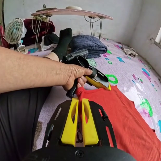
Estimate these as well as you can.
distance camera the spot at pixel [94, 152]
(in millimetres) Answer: 34
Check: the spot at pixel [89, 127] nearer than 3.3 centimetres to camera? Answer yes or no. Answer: no
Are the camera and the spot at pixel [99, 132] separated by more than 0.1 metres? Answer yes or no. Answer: no
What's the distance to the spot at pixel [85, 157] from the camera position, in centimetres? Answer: 3.1
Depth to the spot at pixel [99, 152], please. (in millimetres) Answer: 34
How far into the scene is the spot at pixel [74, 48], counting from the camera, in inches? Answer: 20.4
